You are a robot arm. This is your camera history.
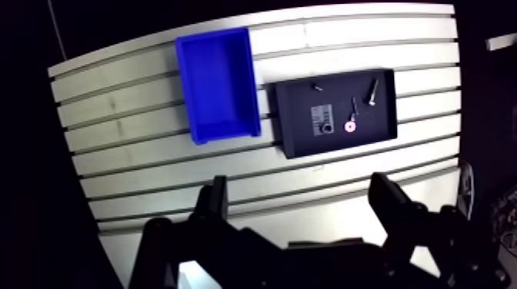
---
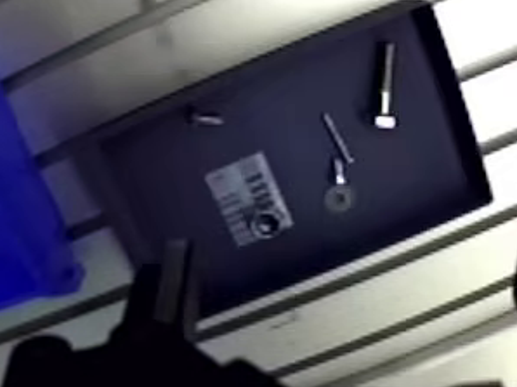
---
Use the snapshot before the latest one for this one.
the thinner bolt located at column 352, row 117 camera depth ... 48.9 centimeters
